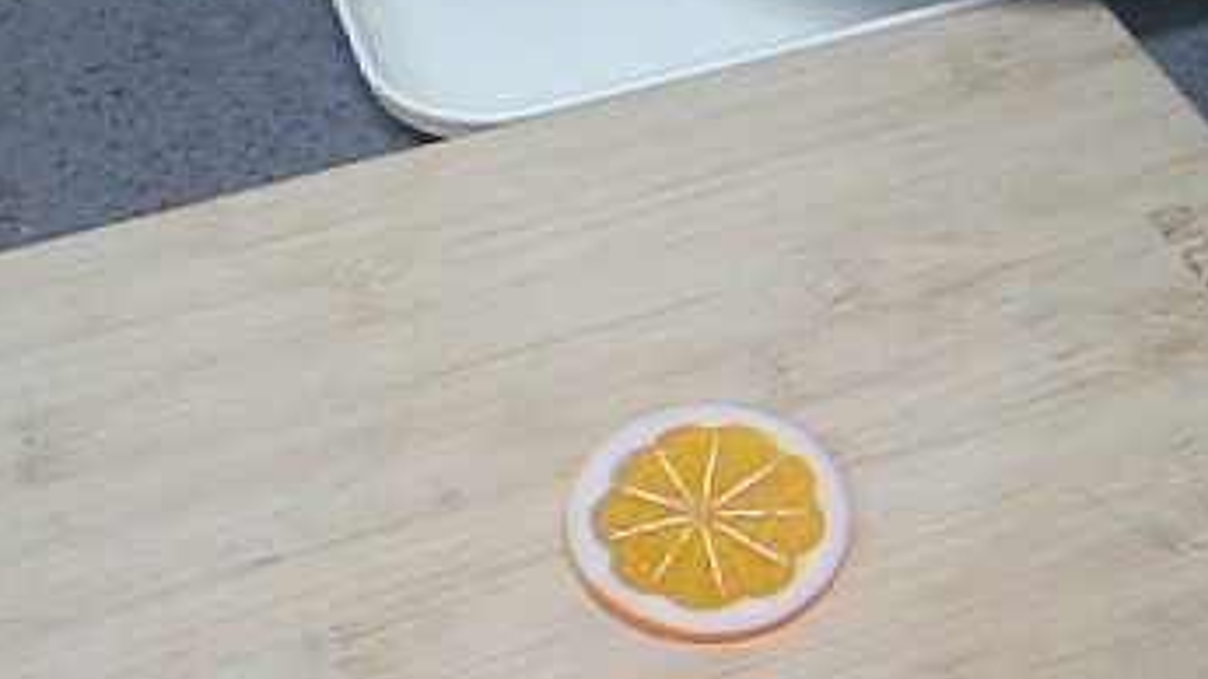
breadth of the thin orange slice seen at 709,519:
6 cm
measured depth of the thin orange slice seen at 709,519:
34 cm
